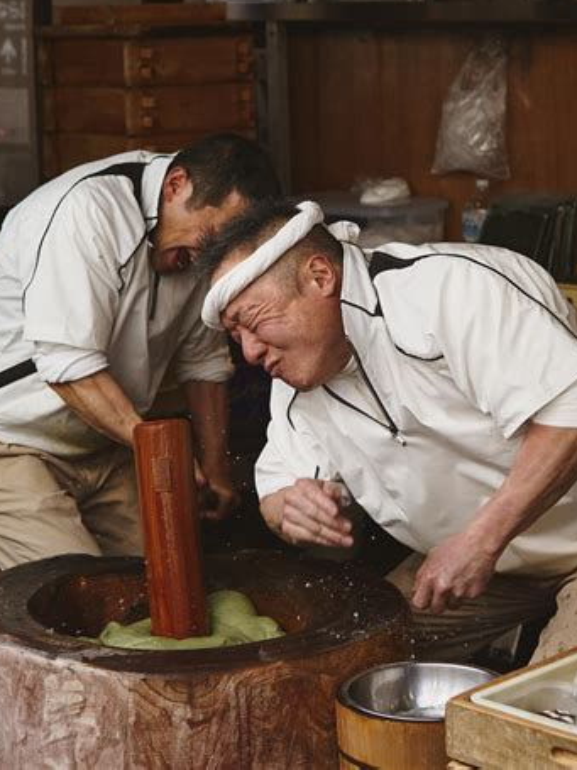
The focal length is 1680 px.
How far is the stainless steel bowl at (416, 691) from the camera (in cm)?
315.2
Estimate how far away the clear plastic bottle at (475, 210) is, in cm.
714.8
